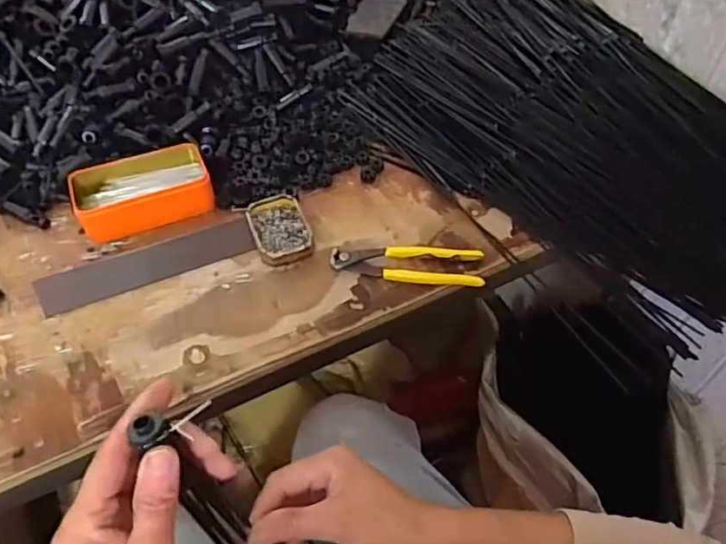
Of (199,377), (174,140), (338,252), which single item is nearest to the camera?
(199,377)

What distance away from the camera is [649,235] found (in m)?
0.602

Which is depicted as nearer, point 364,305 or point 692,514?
point 364,305

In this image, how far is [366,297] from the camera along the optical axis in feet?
2.039

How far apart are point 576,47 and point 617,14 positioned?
8.0cm

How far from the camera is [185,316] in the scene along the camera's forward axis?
2.017ft

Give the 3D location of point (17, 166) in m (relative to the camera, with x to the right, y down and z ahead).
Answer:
(-0.389, -0.120, 0.697)

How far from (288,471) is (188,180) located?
0.400m

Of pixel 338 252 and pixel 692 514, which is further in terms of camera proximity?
pixel 692 514

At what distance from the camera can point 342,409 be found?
0.638 metres

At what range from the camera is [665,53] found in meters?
0.660

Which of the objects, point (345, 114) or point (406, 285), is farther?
point (345, 114)

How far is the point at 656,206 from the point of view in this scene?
1.961 ft

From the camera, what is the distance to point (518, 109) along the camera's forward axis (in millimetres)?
691

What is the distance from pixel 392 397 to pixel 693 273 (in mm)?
773

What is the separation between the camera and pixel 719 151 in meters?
0.585

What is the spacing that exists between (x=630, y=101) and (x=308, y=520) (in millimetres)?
543

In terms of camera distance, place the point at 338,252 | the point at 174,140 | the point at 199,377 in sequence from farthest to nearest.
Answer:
the point at 174,140 → the point at 338,252 → the point at 199,377

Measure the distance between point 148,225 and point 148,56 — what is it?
8.73 inches

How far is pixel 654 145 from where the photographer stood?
1.984ft

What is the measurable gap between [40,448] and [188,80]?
45.2cm

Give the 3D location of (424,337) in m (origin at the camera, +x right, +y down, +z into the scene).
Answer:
(0.126, 0.134, 1.181)

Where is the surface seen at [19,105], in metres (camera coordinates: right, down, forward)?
(-0.406, -0.198, 0.729)
